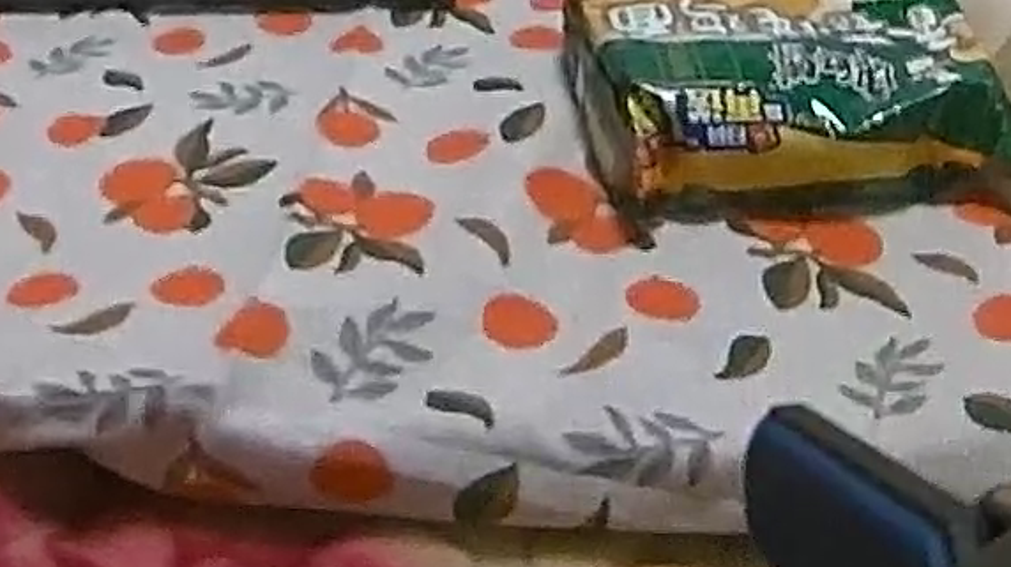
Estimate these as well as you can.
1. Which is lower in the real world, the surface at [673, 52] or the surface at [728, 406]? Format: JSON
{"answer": "surface at [728, 406]"}
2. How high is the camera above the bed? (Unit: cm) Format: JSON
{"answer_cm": 22.9}
